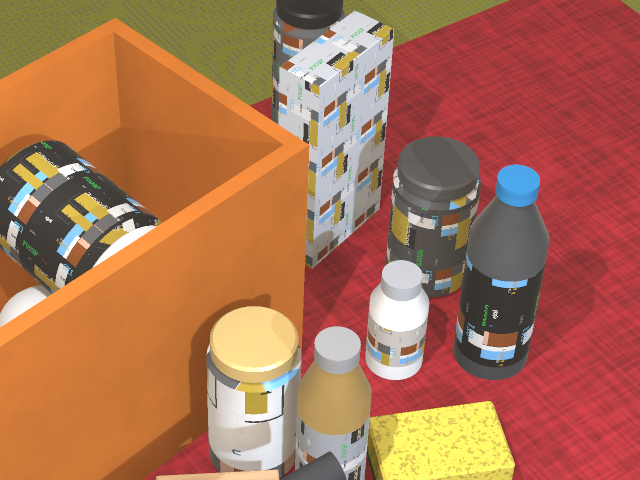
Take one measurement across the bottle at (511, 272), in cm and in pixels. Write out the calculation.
True size ≈ 5.7 cm
Edge pixels: (465, 266), (542, 277)
Size in pixels = √((542 - 465)² + (277 - 266)²) = 78 px
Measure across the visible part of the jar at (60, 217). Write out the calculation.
True size ≈ 8.7 cm
Edge pixels: (19, 265), (100, 172)
Size in pixels = √((100 - 19)² + (265 - 172)²) = 123 px
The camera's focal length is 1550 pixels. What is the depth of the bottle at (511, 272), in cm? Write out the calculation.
Depth = focal length · true size / size in pixels = 1550 · 5.7 / 78 = 113.3 cm
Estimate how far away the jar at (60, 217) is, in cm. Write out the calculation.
Depth = focal length · true size / size in pixels = 1550 · 8.7 / 123 = 109.6 cm
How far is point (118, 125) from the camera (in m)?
1.195
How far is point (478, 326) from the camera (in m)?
1.161
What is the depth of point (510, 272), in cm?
111.4
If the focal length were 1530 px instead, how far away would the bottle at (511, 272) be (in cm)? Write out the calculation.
Depth = focal length · true size / size in pixels = 1530 · 5.7 / 78 = 111.8 cm
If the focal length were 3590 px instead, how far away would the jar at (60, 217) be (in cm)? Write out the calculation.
Depth = focal length · true size / size in pixels = 3590 · 8.7 / 123 = 253.9 cm
